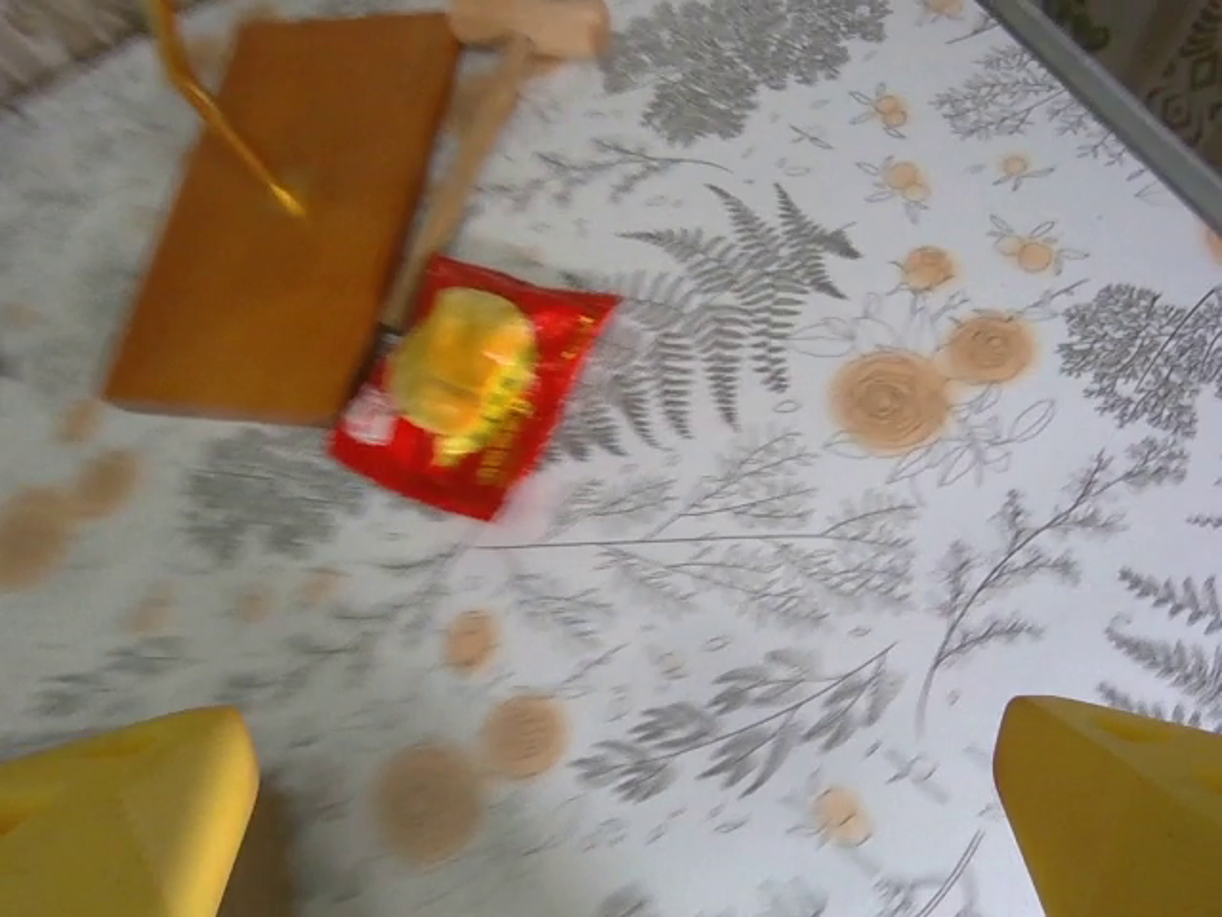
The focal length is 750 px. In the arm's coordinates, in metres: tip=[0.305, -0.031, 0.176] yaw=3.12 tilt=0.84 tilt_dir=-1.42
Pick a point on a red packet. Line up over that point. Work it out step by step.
Red packet: at (388, 438)
Where the gripper would land: (720, 750)
Gap right in the image ≈ -0.117 m
Gap up in the image ≈ 0.113 m
Image right, in the arm's axes = (cos(yaw), sin(yaw)) = (cos(3.12), sin(3.12)) = (-1.000, 0.022)
Image up, in the arm's axes = (-sin(yaw), cos(yaw)) = (-0.022, -1.000)
Move = gap right * image right + gap up * image up = -0.117 * (-1.000, 0.022) + 0.113 * (-0.022, -1.000) = (0.115, -0.116) m
New position = tip + move = (0.305, -0.031) + (0.115, -0.116) = (0.420, -0.147) m
Length of the move = sqrt(0.115^2 + (-0.116)^2) = 0.163 m
Lined up before the move (within 0.02 m)? 0.163 >= 0.02, so no
